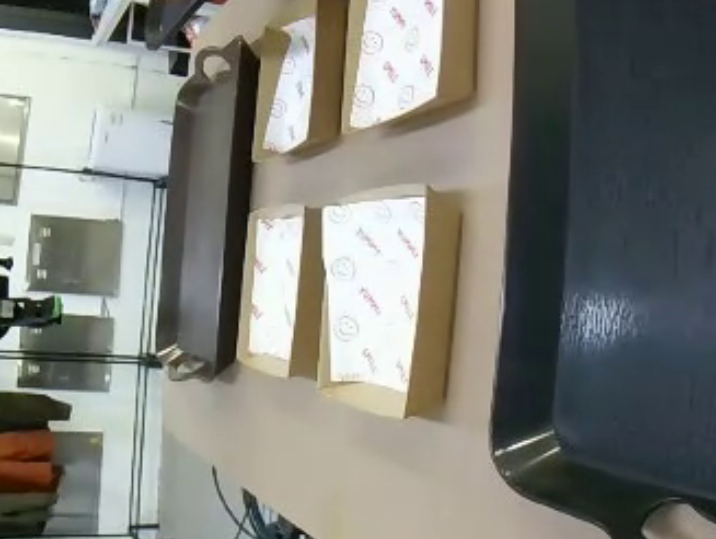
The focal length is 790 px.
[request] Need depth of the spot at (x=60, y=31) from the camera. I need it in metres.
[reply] 4.190m
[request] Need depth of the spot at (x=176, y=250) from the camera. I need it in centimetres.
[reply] 107.3cm
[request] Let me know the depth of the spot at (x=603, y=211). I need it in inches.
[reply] 14.9in
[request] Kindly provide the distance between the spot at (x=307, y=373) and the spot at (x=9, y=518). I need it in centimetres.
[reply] 387.9cm
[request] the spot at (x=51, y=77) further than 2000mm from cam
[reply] yes
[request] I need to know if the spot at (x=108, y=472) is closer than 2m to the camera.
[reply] no
